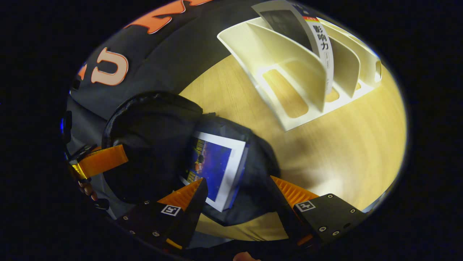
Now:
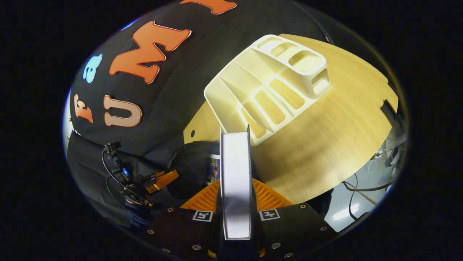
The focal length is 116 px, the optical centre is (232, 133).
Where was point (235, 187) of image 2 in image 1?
moved
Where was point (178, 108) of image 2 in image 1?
[172, 69]
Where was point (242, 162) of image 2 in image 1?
moved
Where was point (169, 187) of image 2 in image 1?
[104, 176]
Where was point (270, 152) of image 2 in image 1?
[309, 149]
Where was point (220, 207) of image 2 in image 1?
on the gripper
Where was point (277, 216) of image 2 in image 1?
on the gripper
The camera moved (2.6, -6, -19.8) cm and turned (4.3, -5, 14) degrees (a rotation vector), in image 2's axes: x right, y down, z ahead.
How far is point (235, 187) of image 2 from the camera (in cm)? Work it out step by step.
Match in image 1: it moved, so can't triangulate
Estimated depth ≈ 10.8 cm
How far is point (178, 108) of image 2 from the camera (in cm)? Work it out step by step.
Match in image 1: (172, 69)
Lens distortion: too large to triangulate
Estimated depth ≈ 68.9 cm
